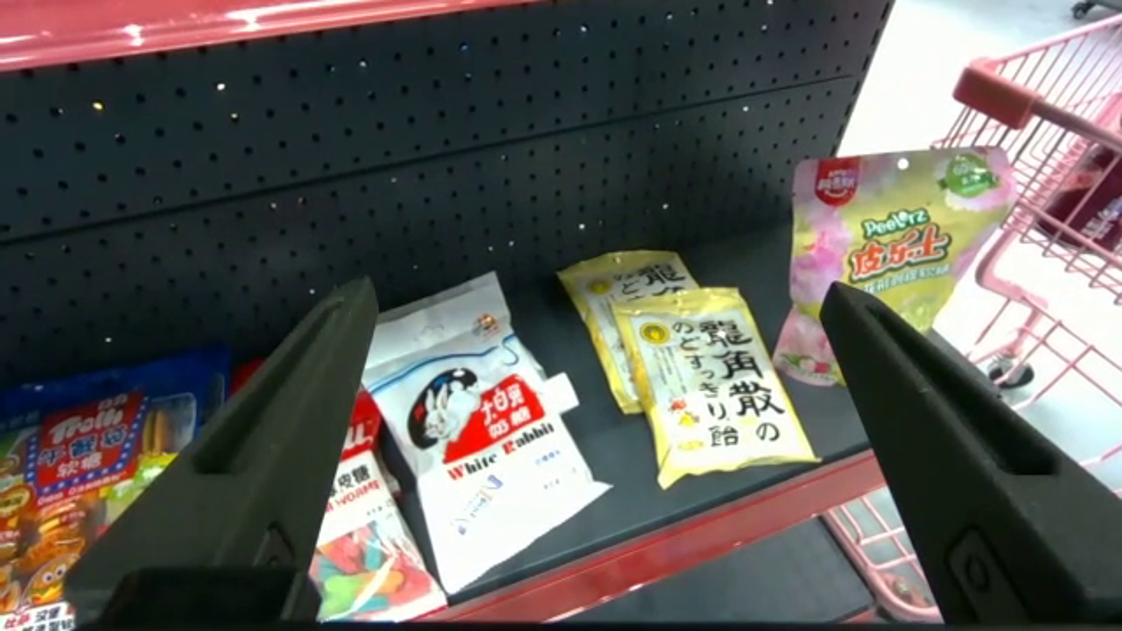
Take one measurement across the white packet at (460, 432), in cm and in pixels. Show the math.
Actual span: about 12.0 cm
Endpoints: (407, 461), (544, 387)
Span in the image = sqrt((544 - 407)^2 + (461 - 387)^2) = 156 px
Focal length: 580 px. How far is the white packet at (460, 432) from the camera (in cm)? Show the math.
Distance from the camera = focal length * actual span / span in the image = 580 * 12.0 / 156 = 44.6 cm
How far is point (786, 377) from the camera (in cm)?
52.8
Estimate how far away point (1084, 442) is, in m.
1.15
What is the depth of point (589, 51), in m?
0.47
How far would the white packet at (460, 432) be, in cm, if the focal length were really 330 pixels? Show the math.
Distance from the camera = focal length * actual span / span in the image = 330 * 12.0 / 156 = 25.4 cm
